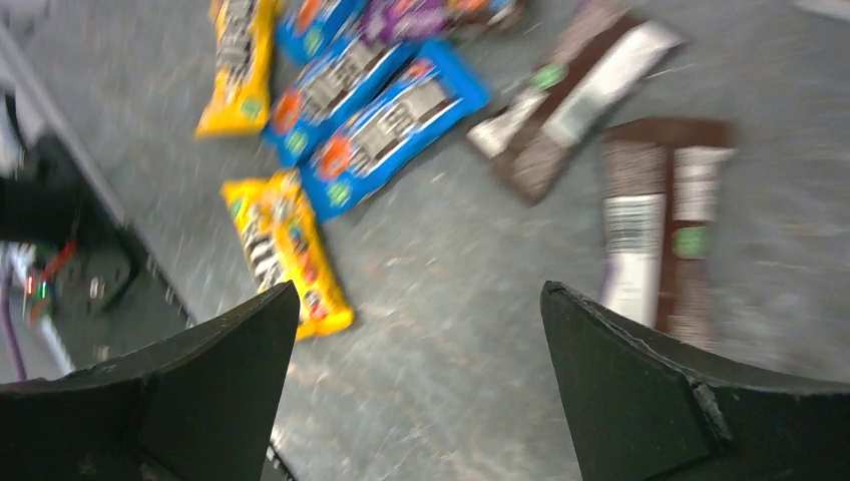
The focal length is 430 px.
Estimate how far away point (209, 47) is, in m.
0.377
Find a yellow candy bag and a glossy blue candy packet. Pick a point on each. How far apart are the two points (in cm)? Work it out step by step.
Yellow candy bag: at (270, 207), depth ~ 30.7 cm
Glossy blue candy packet: at (320, 19), depth ~ 31.6 cm
Offset across the image ~ 14.3 cm
Depth offset = 31.6 - 30.7 = 0.9 cm
Distance = sqrt(offset across the image**2 + depth offset**2) = sqrt(14.3**2 + 0.9**2) = 14.3 cm
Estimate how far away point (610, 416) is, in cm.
9.5
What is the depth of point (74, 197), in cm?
38.5
